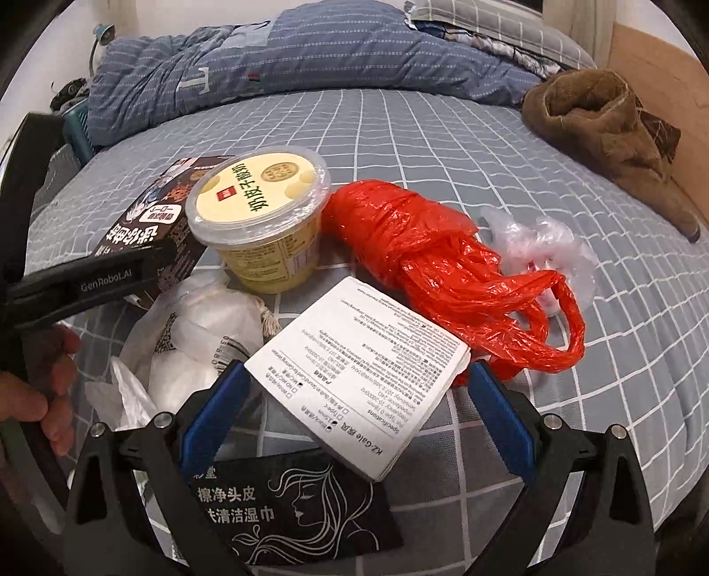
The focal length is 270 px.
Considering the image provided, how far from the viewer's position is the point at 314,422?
0.088 meters

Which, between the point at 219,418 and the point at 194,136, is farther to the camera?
the point at 194,136

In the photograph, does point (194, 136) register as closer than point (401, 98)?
Yes

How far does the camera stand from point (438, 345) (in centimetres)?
10.8

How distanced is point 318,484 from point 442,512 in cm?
5.9

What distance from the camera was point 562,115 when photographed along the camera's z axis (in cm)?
33.6

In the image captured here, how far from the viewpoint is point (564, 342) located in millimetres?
148

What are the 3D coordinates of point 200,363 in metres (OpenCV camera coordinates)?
(-0.077, 0.036, 0.110)

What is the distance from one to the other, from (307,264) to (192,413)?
0.375ft

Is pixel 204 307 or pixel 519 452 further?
pixel 204 307

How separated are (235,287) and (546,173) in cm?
40.7

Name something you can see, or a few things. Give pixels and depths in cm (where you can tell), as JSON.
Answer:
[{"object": "red plastic bag", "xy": [439, 266], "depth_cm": 12.7}, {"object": "black wipes packet", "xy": [288, 510], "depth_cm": 8.9}, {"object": "wooden headboard", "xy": [665, 67]}, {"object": "crumpled white bag", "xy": [200, 328], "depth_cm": 11.7}, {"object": "white printed box", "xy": [364, 372], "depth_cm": 10.1}, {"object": "yellow lidded cup", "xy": [262, 213], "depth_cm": 12.2}]

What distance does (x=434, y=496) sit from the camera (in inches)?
3.75

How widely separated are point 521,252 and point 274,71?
0.729 meters

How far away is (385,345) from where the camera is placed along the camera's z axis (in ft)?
0.357

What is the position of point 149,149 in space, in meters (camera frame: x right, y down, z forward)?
(-0.505, -0.333, 0.438)

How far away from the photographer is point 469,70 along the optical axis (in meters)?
0.511

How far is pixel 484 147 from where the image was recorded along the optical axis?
343 mm
